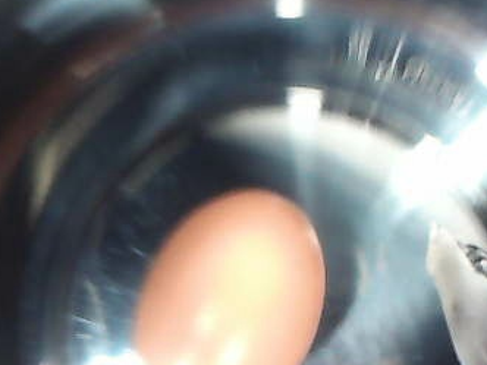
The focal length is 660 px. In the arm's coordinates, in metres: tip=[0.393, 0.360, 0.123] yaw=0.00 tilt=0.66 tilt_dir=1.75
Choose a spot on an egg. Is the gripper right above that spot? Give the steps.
Egg: pixel (231, 307)
Going straight down, the gripper lands at: (222, 262)
Error right in the picture: about 0.001 m
Error up in the picture: about -0.010 m
Picture right, in the arm's axes = (cos(yaw), sin(yaw)) = (cos(0.00), sin(0.00)) = (1.000, 0.000)
Picture up, in the arm's axes = (-sin(yaw), cos(yaw)) = (0.000, 1.000)
Move = error right * picture right + error up * picture up = 0.001 * (1.000, 0.000) + (-0.010) * (0.000, 1.000) = (0.001, -0.010) m
Target = tip + move = (0.393, 0.360) + (0.001, -0.010) = (0.394, 0.350) m
Distance to move = sqrt(0.001^2 + (-0.010)^2) = 0.010 m
Lined up (within 0.02 m)? 0.010 < 0.02, so yes
